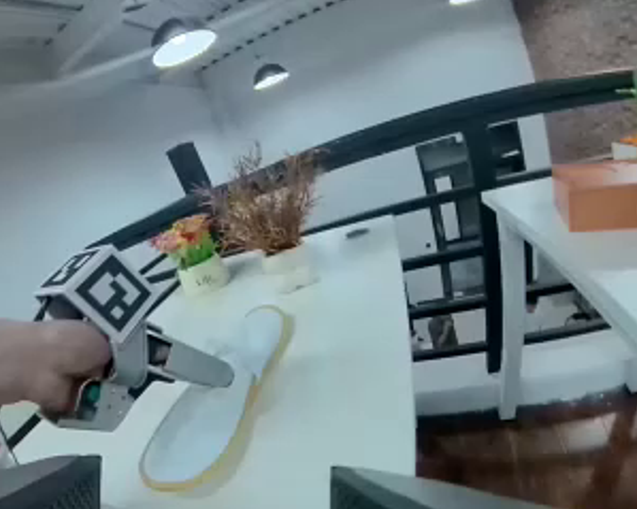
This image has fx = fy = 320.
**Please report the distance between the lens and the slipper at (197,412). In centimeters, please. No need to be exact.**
38

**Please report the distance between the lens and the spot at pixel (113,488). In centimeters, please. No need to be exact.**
27

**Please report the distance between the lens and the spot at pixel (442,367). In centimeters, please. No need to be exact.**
131

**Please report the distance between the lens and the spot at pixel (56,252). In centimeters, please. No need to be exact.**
227

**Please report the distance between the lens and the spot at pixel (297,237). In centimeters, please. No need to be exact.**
60

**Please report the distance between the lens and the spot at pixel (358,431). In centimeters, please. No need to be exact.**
31

